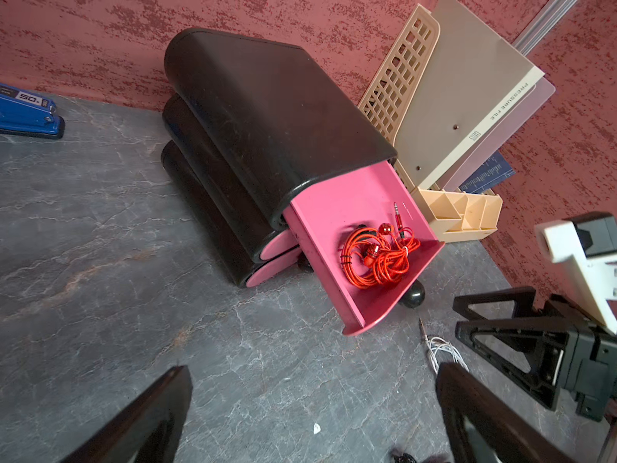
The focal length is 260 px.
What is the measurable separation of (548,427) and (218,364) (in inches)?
21.47

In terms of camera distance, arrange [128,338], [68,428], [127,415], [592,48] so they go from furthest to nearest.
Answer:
1. [592,48]
2. [128,338]
3. [68,428]
4. [127,415]

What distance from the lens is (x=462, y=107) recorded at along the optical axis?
40.9 cm

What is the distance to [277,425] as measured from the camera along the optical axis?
0.874 feet

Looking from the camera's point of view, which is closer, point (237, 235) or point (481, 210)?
point (237, 235)

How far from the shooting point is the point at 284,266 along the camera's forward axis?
344 mm

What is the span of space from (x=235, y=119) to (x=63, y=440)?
0.885 feet

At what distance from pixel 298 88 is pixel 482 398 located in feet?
0.927

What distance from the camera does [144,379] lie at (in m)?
0.242

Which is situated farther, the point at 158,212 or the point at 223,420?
the point at 158,212

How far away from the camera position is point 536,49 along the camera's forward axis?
0.606 m

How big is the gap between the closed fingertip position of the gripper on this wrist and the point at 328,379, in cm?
24.8

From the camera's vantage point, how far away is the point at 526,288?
282mm

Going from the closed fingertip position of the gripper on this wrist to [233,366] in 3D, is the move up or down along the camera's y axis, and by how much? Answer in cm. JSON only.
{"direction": "down", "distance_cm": 8.4}

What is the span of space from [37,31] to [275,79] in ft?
1.074

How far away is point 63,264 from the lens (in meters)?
0.263

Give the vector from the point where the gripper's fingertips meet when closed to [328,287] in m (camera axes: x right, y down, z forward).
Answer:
(0.014, -0.006, 0.121)

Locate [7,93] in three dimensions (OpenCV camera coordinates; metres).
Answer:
(-0.328, -0.141, 0.290)

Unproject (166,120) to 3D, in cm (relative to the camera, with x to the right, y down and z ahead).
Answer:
(-15.8, -11.6, 29.3)

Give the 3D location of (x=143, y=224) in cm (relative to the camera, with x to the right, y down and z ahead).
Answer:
(-19.9, -0.8, 31.9)

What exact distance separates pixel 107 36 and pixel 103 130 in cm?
11.8

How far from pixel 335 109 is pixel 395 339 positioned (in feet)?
1.024

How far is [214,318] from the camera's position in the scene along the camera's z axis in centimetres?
29.7

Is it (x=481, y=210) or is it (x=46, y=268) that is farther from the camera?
(x=481, y=210)

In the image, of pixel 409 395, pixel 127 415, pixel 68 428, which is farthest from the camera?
pixel 409 395

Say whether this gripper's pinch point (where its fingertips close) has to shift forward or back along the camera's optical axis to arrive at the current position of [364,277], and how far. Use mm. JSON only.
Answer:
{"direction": "forward", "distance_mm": 156}

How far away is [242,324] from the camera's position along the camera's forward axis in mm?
306
